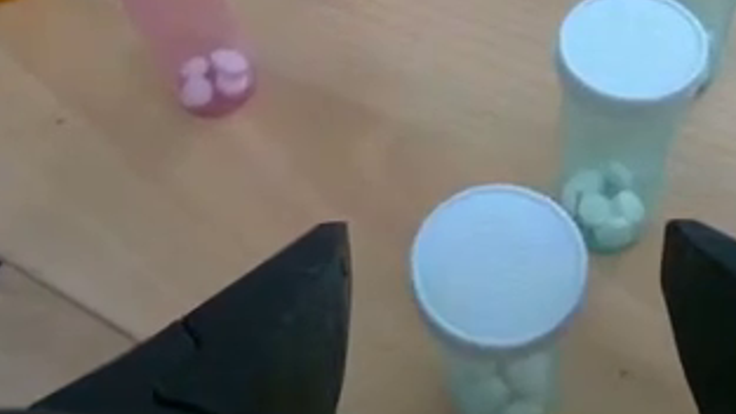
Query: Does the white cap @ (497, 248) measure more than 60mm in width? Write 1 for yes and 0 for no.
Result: 0
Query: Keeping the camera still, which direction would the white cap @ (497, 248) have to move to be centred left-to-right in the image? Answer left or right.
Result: Left.
